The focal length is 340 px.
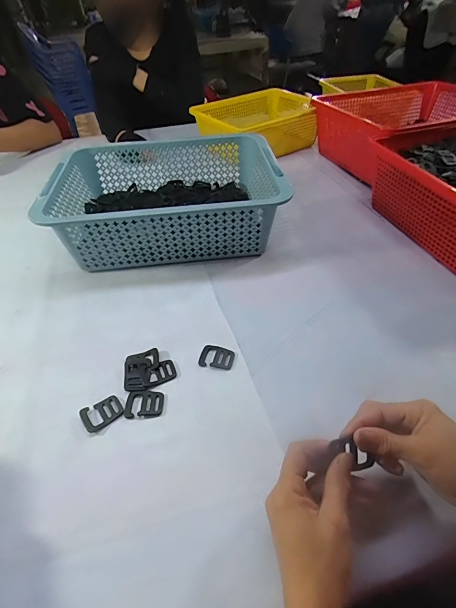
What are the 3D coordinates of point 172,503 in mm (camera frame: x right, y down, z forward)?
(-51, 184, 316)

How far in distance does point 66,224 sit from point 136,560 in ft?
1.370

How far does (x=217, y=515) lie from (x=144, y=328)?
0.866ft

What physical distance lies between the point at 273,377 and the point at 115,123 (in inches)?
43.68

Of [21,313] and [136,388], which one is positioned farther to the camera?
[21,313]

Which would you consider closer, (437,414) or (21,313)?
(437,414)

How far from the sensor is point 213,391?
0.405 meters

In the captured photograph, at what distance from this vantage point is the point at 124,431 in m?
0.373

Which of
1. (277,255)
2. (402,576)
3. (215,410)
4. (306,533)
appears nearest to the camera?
(306,533)

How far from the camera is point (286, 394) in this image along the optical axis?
40.1cm

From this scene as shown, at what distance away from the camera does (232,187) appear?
0.719 m

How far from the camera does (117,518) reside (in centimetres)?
31.3

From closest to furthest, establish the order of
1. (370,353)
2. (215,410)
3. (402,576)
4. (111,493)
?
(402,576) < (111,493) < (215,410) < (370,353)

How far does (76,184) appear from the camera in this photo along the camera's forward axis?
0.645 m

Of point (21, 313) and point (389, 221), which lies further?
point (389, 221)

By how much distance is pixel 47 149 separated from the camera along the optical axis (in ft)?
3.224

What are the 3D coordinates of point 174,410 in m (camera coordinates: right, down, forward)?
(-0.061, 0.121, 0.389)

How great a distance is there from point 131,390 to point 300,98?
906 millimetres

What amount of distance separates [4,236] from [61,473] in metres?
0.512

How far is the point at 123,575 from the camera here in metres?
0.283

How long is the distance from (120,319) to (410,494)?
16.03 inches

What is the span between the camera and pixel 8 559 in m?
0.293

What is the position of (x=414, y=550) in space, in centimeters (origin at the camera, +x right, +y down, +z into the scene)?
(15.7, 20.7, 28.7)
